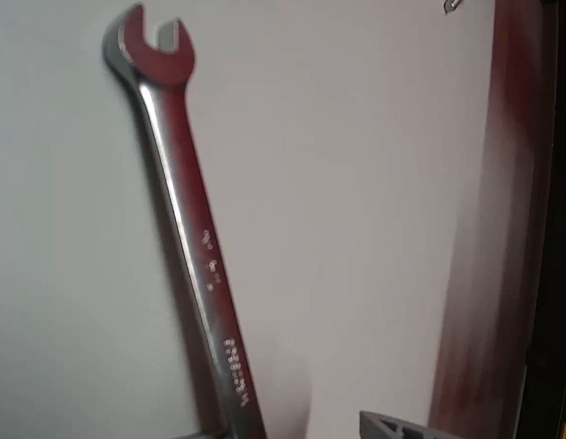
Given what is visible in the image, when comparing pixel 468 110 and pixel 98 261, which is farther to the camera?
pixel 468 110

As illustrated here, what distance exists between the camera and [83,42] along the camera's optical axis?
77mm

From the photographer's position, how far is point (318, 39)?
0.128m

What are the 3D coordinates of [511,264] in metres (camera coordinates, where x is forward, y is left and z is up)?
(0.310, -0.156, -0.028)

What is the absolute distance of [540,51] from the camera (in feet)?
1.189

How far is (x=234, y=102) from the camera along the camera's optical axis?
0.104 meters

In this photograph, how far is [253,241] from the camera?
0.110 m

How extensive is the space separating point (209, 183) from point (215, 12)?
35 mm

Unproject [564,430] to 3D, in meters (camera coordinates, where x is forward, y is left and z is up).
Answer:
(0.356, -0.242, -0.173)

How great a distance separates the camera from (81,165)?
0.252 ft

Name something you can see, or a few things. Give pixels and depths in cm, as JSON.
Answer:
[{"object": "loose wrench", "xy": [199, 253], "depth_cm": 9.1}]

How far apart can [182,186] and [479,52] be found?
20.6 centimetres

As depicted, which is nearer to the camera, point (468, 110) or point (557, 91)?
point (468, 110)

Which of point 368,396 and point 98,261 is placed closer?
point 98,261

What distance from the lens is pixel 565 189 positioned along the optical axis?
40.1 centimetres

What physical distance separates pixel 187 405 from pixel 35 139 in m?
0.059

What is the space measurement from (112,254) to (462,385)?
0.221m

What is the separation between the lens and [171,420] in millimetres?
90
